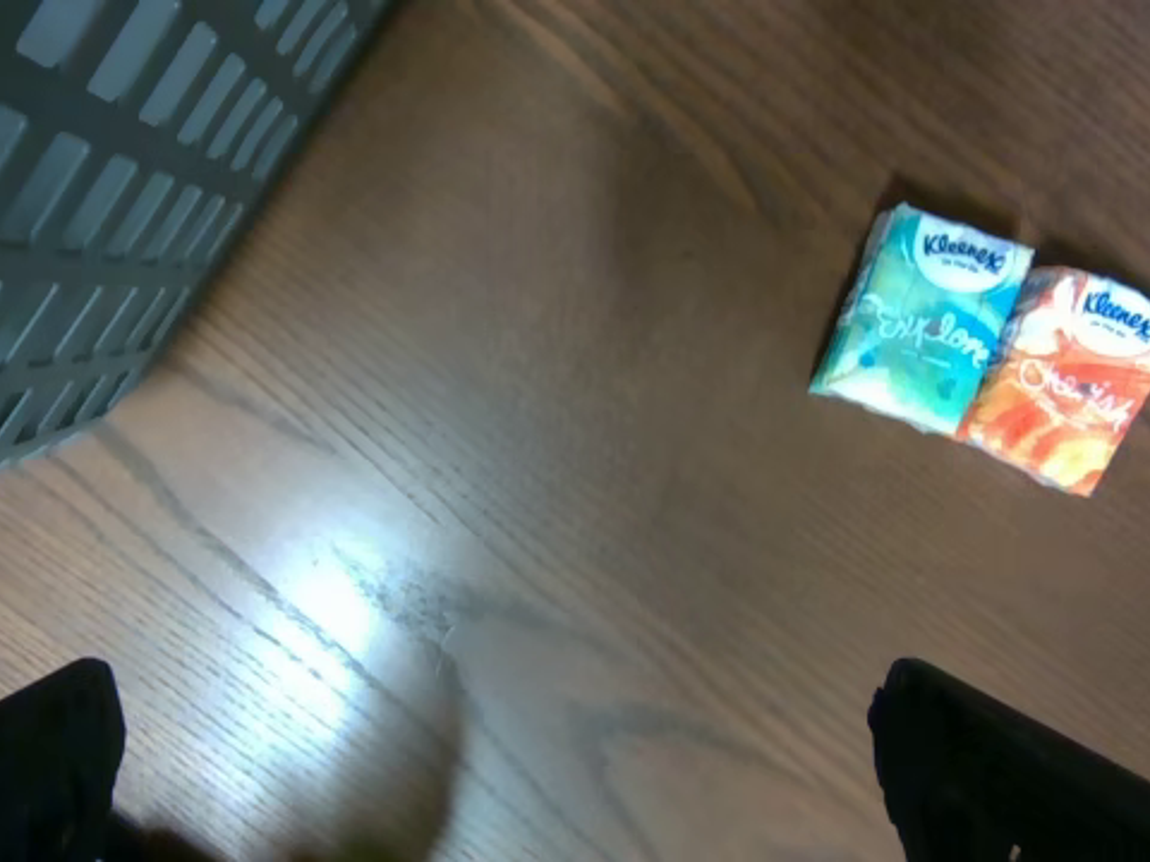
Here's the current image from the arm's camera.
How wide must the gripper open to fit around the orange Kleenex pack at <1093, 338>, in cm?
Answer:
Something like 5.4 cm.
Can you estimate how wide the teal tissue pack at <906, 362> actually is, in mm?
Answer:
I'd put it at 54 mm.
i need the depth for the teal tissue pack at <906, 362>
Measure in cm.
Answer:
Estimated at 28.4 cm.
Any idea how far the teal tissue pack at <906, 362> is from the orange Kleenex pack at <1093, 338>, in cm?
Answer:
About 6.7 cm, straight-line.
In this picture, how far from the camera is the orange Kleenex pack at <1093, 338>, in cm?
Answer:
About 27.9 cm.
